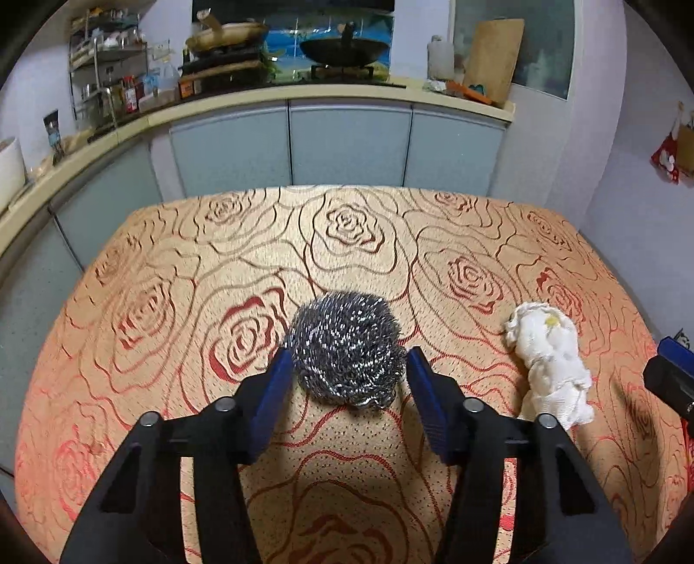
> Determine whether the tissue wad located at (549, 365) is located at a distance greater than 69 millimeters from the camera.
Yes.
> how much further back is the rose-patterned tablecloth located at (347, 243) compared to the steel wool ball located at (345, 347)
Along the optical axis, the rose-patterned tablecloth located at (347, 243) lies beyond the steel wool ball located at (345, 347) by 113 millimeters.
> Find the depth of pixel (132, 240).
Pixel (132, 240) is at a depth of 228 millimeters.
